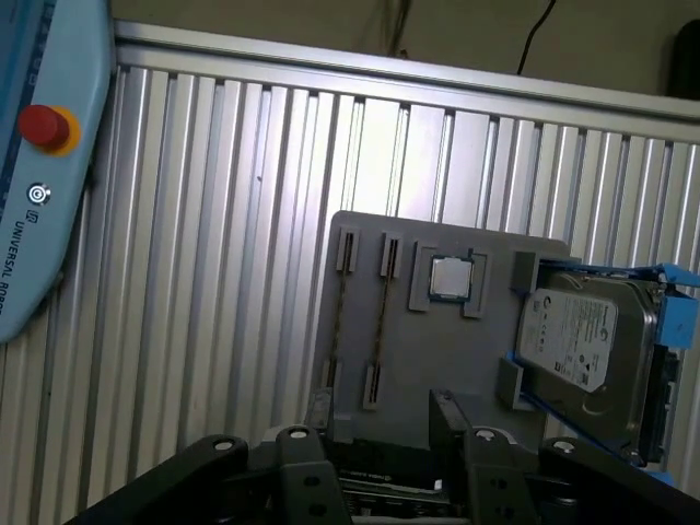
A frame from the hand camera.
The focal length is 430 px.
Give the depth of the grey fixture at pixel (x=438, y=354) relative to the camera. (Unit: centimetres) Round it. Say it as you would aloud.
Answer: Thirty-seven centimetres.
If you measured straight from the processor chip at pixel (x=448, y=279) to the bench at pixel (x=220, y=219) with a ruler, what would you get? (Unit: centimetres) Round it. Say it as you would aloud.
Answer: Twenty centimetres.
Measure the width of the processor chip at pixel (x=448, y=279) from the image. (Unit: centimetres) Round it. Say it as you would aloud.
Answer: Three centimetres.
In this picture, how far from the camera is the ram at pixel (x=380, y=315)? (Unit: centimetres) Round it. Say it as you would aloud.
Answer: Thirty-seven centimetres.
